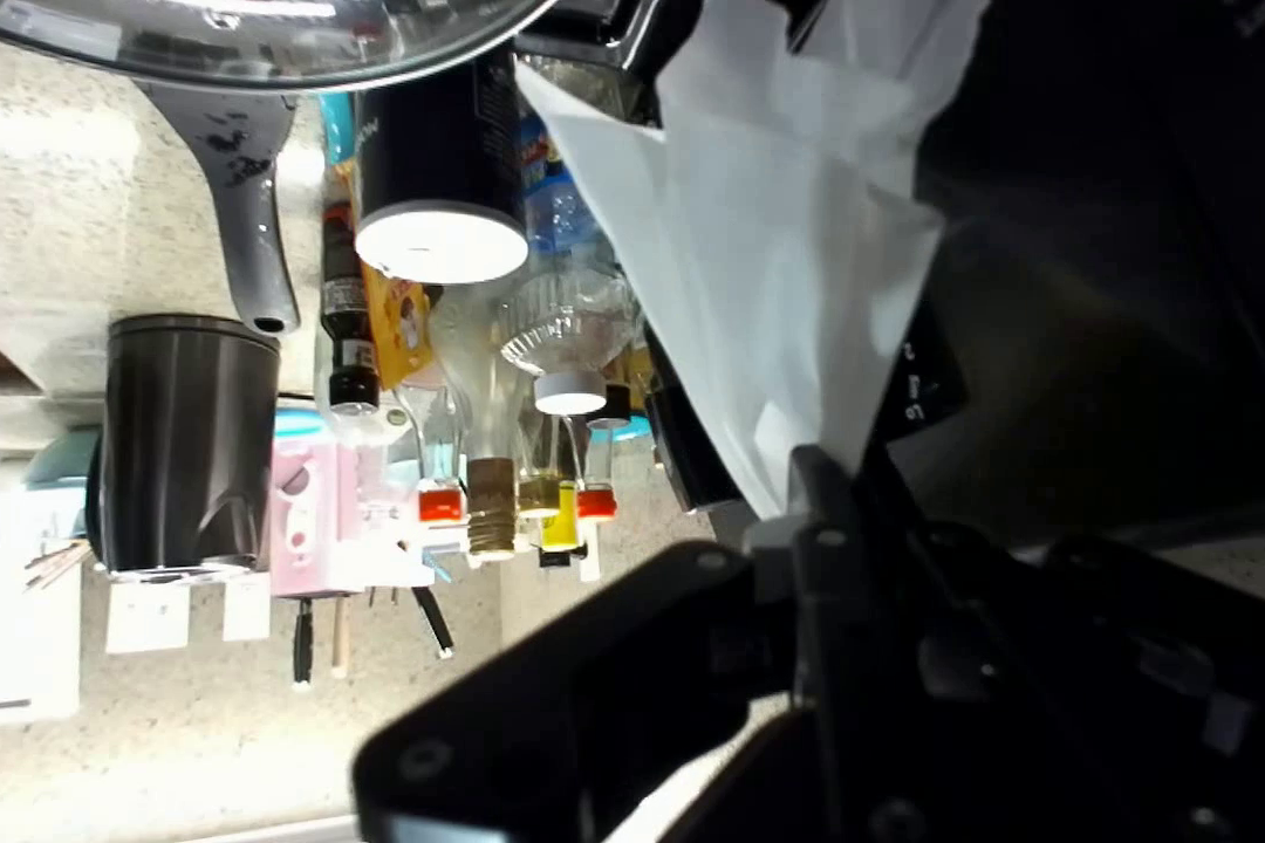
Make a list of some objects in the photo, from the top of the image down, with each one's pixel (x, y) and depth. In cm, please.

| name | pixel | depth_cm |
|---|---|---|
| gray pan handle | [237, 139] | 36.4 |
| black canister | [437, 193] | 41.5 |
| clear plastic bottle | [559, 219] | 50.3 |
| yellow food bag | [397, 308] | 56.7 |
| clear plastic bottle | [574, 312] | 47.8 |
| dark sauce bottle | [354, 379] | 62.9 |
| clear plastic bottle | [489, 392] | 56.7 |
| dark cylindrical container | [180, 492] | 80.1 |
| glass bottle with red cap | [596, 500] | 67.8 |
| pink box | [306, 502] | 121.9 |

